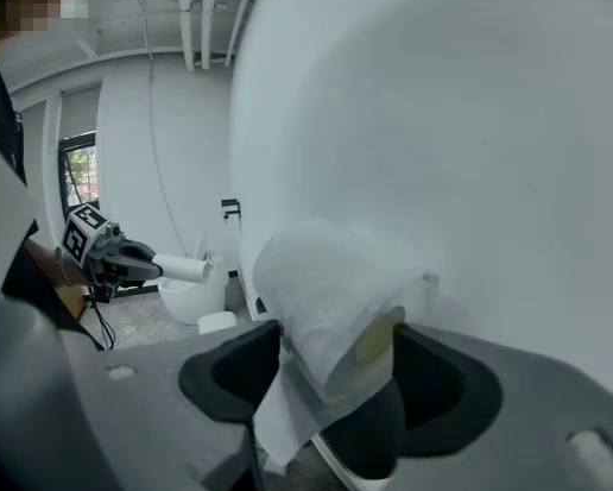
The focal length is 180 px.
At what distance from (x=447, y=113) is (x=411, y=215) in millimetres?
69

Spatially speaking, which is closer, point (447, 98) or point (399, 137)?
point (447, 98)

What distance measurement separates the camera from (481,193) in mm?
65

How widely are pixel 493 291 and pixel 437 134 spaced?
97 millimetres

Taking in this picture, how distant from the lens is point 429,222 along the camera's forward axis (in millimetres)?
98

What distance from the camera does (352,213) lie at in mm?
165

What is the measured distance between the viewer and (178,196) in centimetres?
172.1

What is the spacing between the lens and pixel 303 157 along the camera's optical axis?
9.21 inches

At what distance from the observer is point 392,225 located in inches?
4.92

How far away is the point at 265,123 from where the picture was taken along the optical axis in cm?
38.6

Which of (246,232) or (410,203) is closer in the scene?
(410,203)

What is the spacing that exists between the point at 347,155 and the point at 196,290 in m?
1.392

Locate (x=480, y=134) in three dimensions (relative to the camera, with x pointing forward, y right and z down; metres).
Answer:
(0.057, 0.088, -0.057)

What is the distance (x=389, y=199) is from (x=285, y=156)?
228mm

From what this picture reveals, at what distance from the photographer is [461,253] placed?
0.268 ft

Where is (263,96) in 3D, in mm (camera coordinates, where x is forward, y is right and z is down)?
(391, -127, -391)

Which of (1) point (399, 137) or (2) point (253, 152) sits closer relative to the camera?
(1) point (399, 137)

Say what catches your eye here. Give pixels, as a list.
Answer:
- new roll (334, 294)
